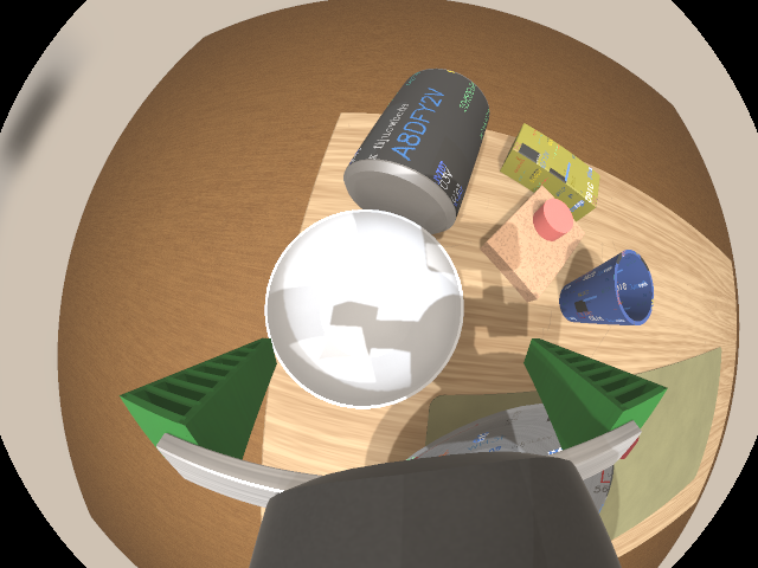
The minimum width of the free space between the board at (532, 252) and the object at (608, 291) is 1.5 centimetres.
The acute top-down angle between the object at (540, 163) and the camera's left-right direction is 32 degrees.
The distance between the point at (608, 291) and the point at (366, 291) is 15.6 centimetres.
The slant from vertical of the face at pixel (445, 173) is 51 degrees.
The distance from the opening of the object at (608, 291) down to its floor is 6.5 centimetres.
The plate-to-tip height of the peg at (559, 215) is 1.7 centimetres.
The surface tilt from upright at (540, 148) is 90 degrees.
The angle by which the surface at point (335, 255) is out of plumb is 56 degrees.
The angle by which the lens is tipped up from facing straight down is 12 degrees.
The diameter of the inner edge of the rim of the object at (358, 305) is 11.3 centimetres.
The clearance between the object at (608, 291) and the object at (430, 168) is 10.0 centimetres.
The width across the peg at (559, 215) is 2.7 centimetres.
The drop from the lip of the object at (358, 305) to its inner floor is 3.2 centimetres.
